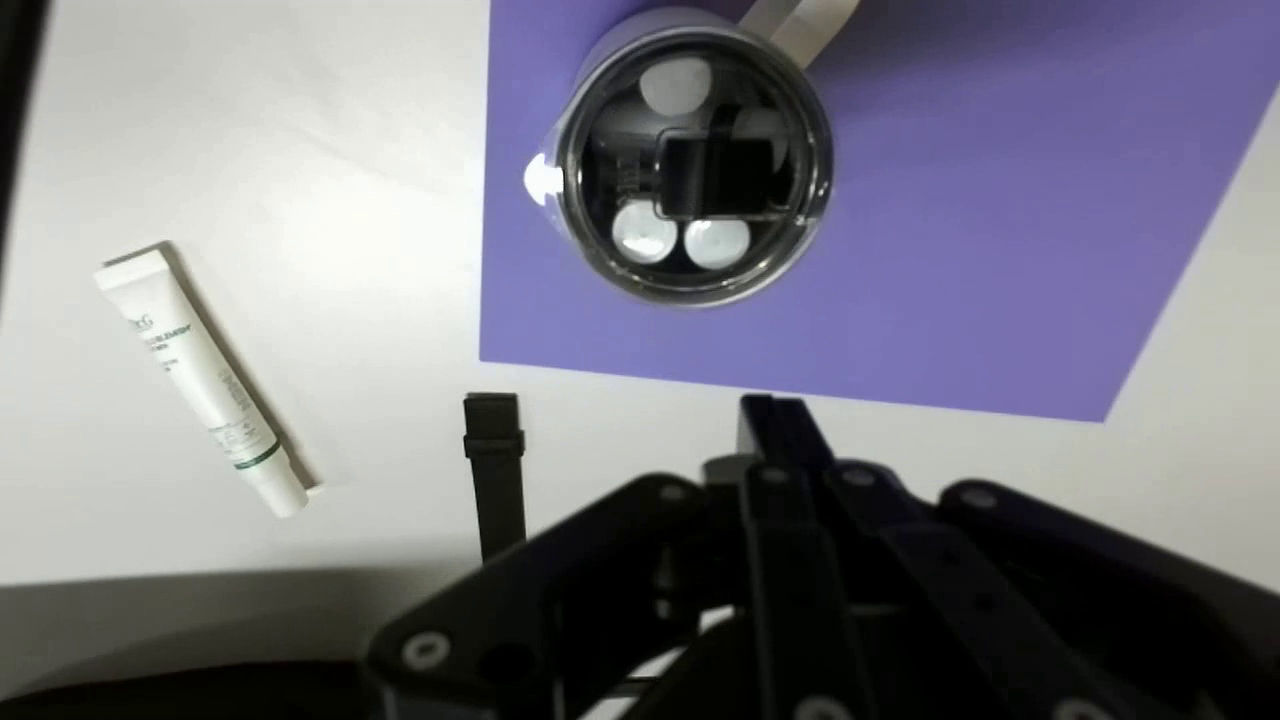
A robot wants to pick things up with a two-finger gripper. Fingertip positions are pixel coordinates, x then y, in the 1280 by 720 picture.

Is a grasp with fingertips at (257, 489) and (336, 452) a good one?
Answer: No

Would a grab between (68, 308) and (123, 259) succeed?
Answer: No

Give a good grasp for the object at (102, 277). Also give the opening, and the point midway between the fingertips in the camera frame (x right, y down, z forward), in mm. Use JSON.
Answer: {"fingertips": [[194, 423], [277, 384]], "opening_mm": 51, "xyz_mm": [-200, 20, 360]}

